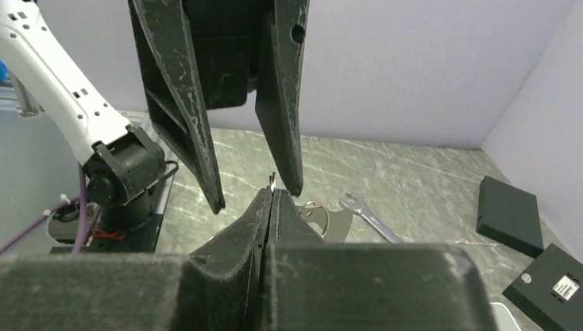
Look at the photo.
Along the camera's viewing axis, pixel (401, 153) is 769mm out.
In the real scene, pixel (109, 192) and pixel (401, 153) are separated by 591mm, point to point.
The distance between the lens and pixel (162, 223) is 518mm.
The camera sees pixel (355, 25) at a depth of 636mm.
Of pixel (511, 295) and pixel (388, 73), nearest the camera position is pixel (511, 295).
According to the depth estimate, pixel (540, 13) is 658mm from the camera.
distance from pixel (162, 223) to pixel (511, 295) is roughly 529mm
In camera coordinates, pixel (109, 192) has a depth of 400mm.
